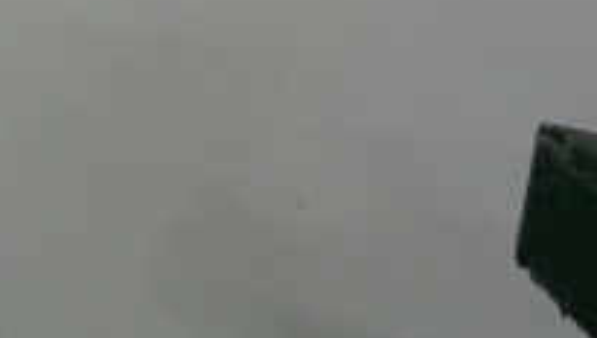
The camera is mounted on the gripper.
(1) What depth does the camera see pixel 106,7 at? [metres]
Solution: Roughly 0.170 m.
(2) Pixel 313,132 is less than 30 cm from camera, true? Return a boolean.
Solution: True
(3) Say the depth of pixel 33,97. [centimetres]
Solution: I'd estimate 15.2 cm.
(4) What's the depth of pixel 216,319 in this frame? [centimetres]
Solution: The depth is 13.3 cm.
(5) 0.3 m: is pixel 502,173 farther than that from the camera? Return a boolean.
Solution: False
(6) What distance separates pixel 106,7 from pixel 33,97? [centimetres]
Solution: Estimated: 3.6 cm.
